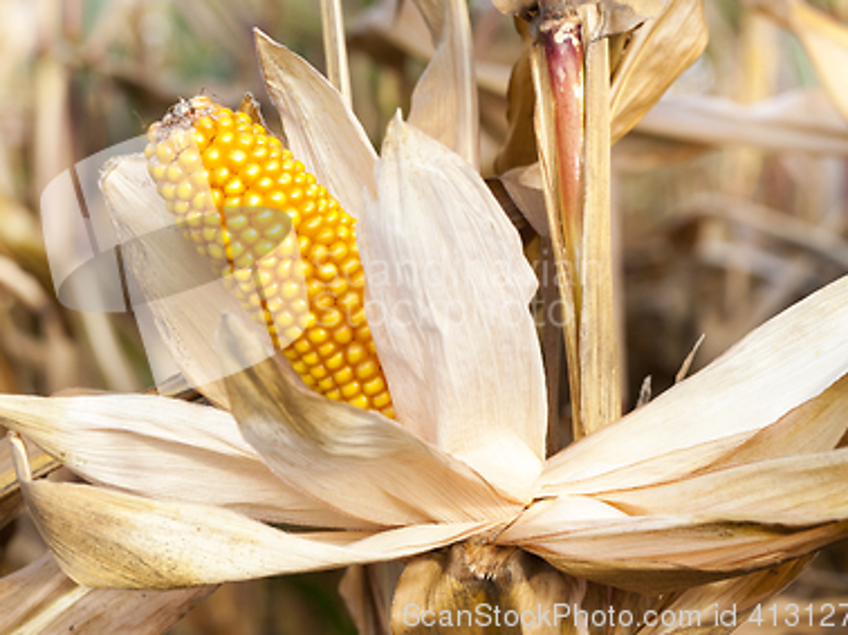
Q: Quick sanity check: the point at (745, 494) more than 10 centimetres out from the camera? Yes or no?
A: Yes
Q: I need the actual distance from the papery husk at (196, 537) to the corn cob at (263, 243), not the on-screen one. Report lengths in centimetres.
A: Around 10.7 centimetres
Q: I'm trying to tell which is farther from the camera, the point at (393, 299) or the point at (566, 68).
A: The point at (566, 68)
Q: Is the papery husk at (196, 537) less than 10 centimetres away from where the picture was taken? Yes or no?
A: No
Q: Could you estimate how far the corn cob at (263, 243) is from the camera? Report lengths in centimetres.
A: Around 33.8 centimetres
